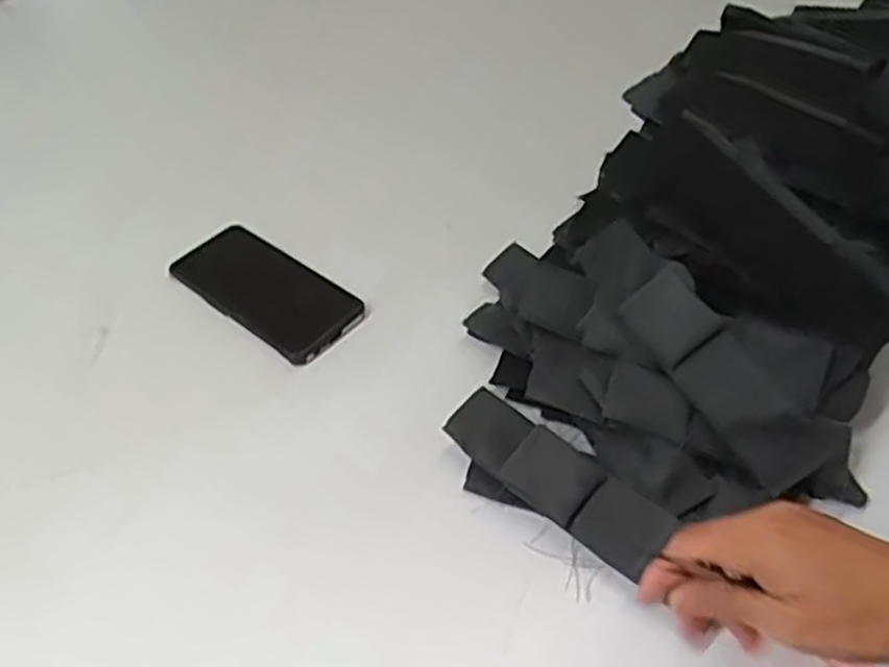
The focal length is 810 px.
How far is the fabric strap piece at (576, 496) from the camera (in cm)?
50.8
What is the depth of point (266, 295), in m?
0.66
